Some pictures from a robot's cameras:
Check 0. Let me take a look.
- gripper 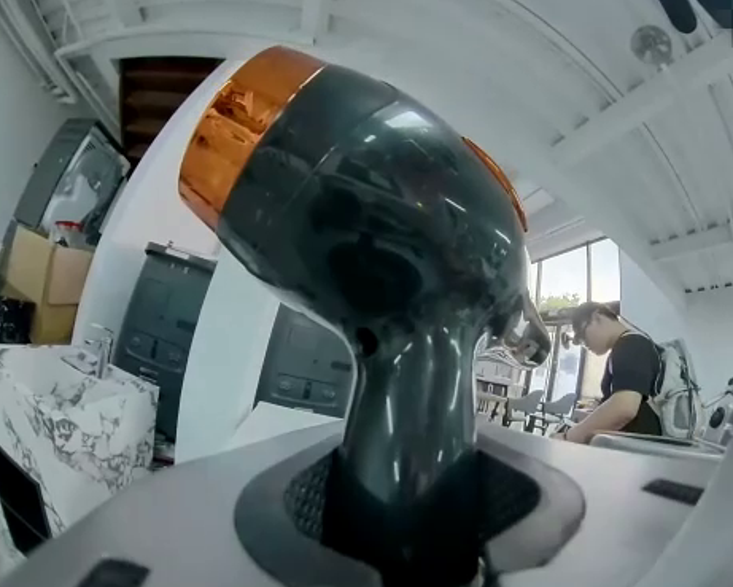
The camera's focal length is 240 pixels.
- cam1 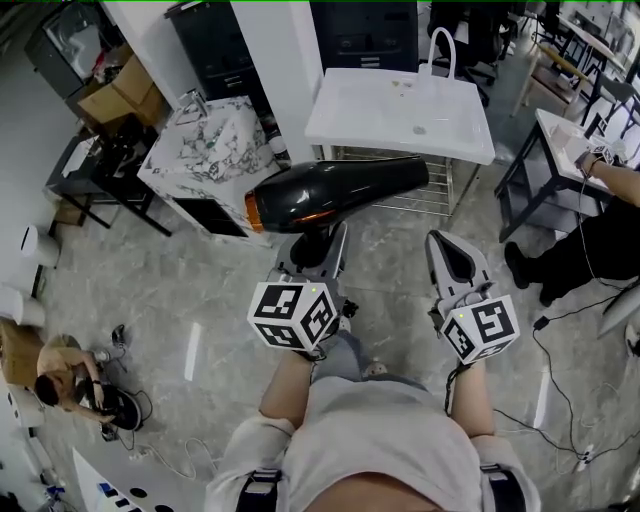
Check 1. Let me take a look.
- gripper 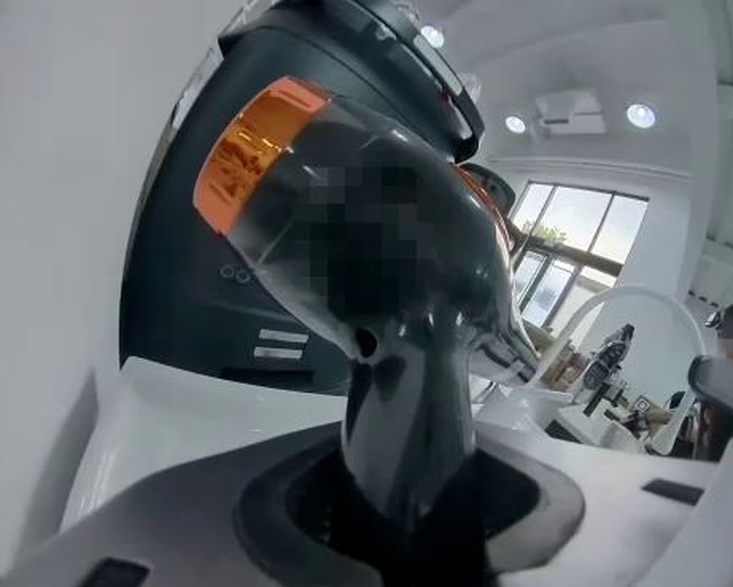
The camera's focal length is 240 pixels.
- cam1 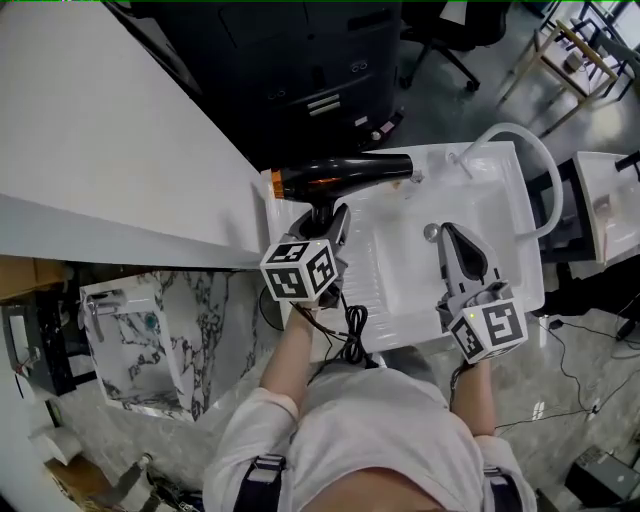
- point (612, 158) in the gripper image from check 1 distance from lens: 10 ft
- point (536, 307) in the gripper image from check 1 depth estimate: 15 ft
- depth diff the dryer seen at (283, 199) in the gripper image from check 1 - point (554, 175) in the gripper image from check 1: -15 ft
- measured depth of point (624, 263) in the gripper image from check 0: 10 ft
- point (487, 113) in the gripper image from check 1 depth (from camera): 16 ft
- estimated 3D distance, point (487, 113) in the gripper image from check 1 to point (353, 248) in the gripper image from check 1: 23 ft
